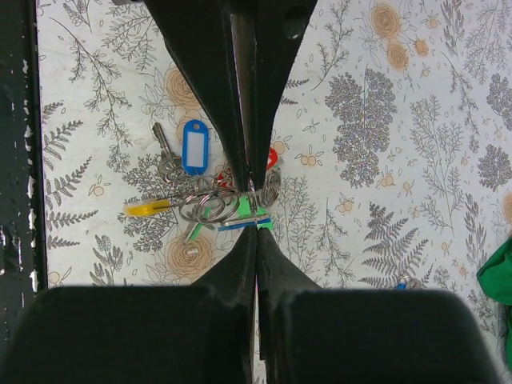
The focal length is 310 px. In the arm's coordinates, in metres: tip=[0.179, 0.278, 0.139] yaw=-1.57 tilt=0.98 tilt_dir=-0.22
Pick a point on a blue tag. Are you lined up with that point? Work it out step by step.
Blue tag: pixel (194, 159)
Where the gripper would land if it went straight down: (211, 226)
Offset right in the picture ≈ -0.016 m
Offset up in the picture ≈ 0.057 m
Picture right, in the arm's axes = (cos(yaw), sin(yaw)) = (cos(-1.57), sin(-1.57)) = (0.001, -1.000)
Picture up, in the arm's axes = (-sin(yaw), cos(yaw)) = (1.000, 0.001)
Move = offset right × picture right + offset up × picture up = -0.016 × (0.001, -1.000) + 0.057 × (1.000, 0.001) = (0.057, 0.016) m
New position = tip + move = (0.179, 0.278) + (0.057, 0.016) = (0.236, 0.294) m
Distance to move = √(0.057² + 0.016²) = 0.059 m
Lined up (within 0.02 m)? 0.059 ≥ 0.02, so no
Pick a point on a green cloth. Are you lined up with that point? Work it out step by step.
Green cloth: pixel (494, 275)
Where the gripper would land if it went straight down: (211, 226)
Offset right in the picture ≈ 0.343 m
Offset up in the picture ≈ -0.062 m
Picture right, in the arm's axes = (cos(yaw), sin(yaw)) = (cos(-1.57), sin(-1.57)) = (0.001, -1.000)
Picture up, in the arm's axes = (-sin(yaw), cos(yaw)) = (1.000, 0.001)
Move = offset right × picture right + offset up × picture up = 0.343 × (0.001, -1.000) + (-0.062) × (1.000, 0.001) = (-0.062, -0.343) m
New position = tip + move = (0.179, 0.278) + (-0.062, -0.343) = (0.117, -0.065) m
Distance to move = √((-0.062)² + (-0.343)²) = 0.349 m
Lined up (within 0.02 m)? 0.349 ≥ 0.02, so no
